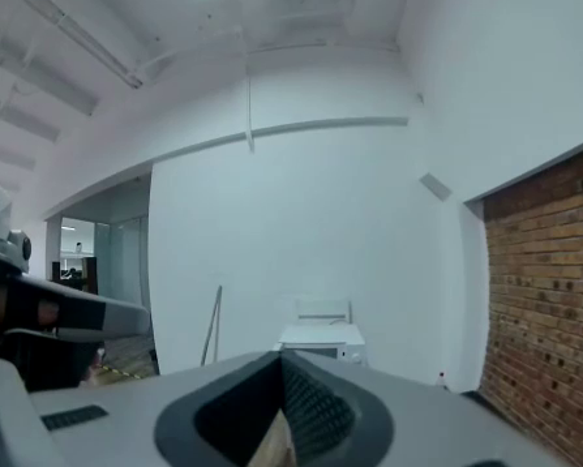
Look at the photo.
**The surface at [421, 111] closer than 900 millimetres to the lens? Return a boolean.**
false

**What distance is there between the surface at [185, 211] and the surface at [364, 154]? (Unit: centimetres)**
They're about 145.4 centimetres apart.

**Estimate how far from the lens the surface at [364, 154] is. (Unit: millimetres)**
Roughly 1345 millimetres.

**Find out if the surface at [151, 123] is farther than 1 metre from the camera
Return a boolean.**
true

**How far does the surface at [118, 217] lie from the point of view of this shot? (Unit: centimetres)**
The depth is 349.3 centimetres.

